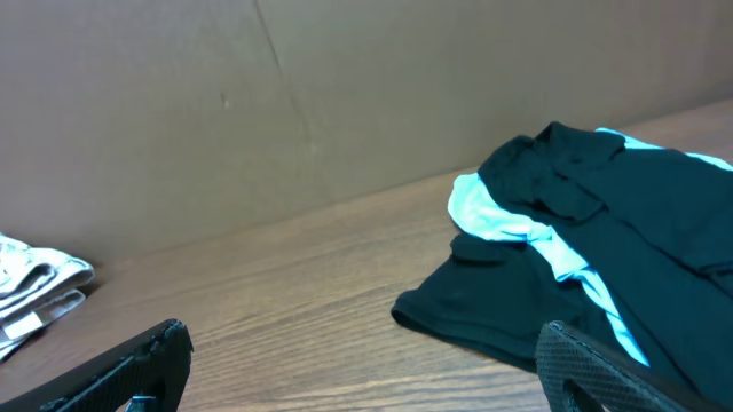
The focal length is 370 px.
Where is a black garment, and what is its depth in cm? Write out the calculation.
Location: (493, 295)
Opposite edges: (433, 274), (615, 339)
Size in pixels = sqrt((615 - 433)^2 + (339 - 274)^2) = 193 px
True size ≈ 17.0 cm
Distance = focal length * true size / size in pixels = 370 * 17.0 / 193 = 32.6 cm
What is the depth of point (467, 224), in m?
0.440
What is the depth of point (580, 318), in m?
0.275
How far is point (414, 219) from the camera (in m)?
0.518
